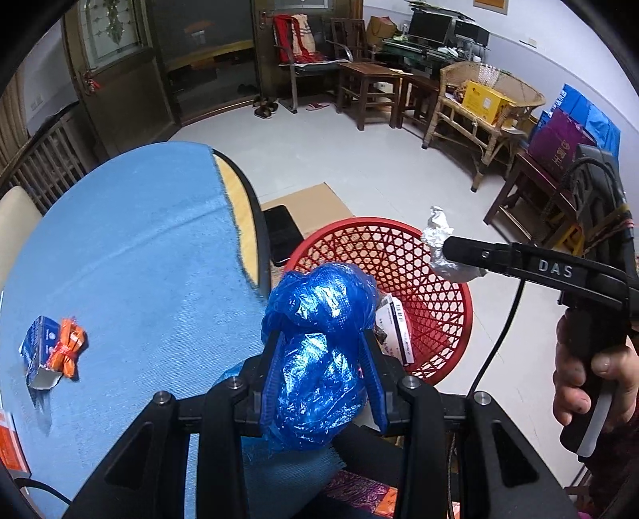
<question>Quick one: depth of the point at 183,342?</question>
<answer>Approximately 20.1 centimetres</answer>
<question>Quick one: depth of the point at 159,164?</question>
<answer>Approximately 37.6 centimetres</answer>
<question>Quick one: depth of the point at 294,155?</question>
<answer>Approximately 143.9 centimetres</answer>
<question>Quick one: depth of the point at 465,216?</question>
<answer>Approximately 114.8 centimetres</answer>
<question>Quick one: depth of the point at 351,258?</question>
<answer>Approximately 39.0 centimetres</answer>
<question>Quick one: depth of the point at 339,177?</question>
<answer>Approximately 130.5 centimetres</answer>
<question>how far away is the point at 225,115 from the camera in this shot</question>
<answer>Approximately 193.0 centimetres</answer>
